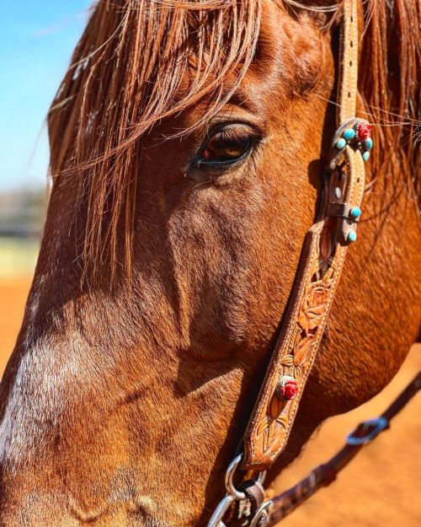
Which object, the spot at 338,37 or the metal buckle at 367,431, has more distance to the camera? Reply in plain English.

The metal buckle at 367,431 sits farther back.

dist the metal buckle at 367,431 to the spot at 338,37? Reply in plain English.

Close to 27.3 cm.

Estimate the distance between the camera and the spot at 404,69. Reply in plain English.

Around 52.1 cm.

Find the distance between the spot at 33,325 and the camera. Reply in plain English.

About 47.7 cm from the camera.

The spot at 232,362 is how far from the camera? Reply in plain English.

48.3 cm, roughly.

